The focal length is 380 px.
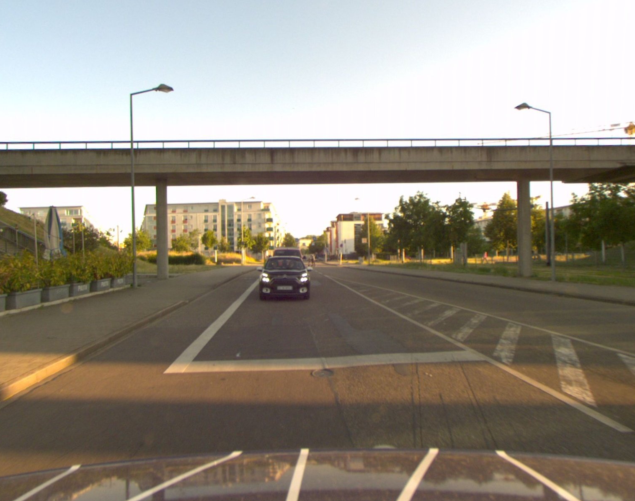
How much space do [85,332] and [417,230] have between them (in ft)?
117

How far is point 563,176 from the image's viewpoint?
75.7ft

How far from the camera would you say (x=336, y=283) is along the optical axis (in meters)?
20.6

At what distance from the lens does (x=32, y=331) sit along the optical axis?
767 centimetres

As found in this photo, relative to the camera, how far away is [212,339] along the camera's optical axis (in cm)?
735

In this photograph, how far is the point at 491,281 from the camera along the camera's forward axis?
20.7 meters

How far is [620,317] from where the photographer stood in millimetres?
9877

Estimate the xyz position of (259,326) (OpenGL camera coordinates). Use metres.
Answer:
(-1.35, -1.74, -8.64)

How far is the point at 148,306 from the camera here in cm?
1123

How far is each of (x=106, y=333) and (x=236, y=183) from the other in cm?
1544

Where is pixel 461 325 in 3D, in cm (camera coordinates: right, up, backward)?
(326, -170, -872)

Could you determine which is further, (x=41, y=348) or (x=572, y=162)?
(x=572, y=162)

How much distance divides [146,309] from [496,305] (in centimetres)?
1061

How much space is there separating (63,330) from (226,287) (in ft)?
33.4

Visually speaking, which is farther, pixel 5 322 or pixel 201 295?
pixel 201 295

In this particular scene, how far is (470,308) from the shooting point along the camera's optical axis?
1128cm

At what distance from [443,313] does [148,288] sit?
12.6 meters

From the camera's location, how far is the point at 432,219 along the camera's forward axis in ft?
107

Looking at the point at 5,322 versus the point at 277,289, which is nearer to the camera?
the point at 5,322

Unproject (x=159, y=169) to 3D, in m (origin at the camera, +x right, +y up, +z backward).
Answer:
(-8.07, 4.11, -19.23)

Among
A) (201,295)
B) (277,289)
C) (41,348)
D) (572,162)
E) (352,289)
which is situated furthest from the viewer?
(572,162)

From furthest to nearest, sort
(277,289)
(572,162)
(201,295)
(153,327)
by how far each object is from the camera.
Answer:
(572,162)
(201,295)
(277,289)
(153,327)

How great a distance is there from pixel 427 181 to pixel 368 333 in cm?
1721
